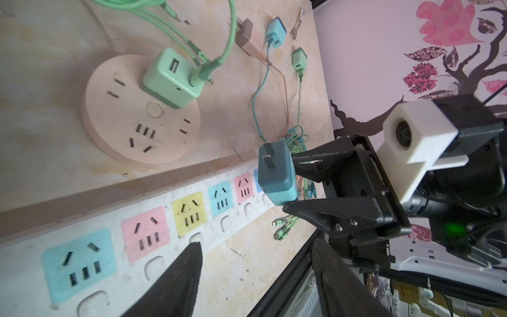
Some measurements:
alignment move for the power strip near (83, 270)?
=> 12.2cm to the left; 4.0cm down
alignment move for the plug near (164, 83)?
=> 7.6cm to the left; 6.8cm up
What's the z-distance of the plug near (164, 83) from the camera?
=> ~15.0cm
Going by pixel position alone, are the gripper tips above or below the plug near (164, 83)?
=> below
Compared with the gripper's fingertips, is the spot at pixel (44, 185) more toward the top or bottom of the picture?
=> top
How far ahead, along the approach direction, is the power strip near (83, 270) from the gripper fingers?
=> ~1.7cm
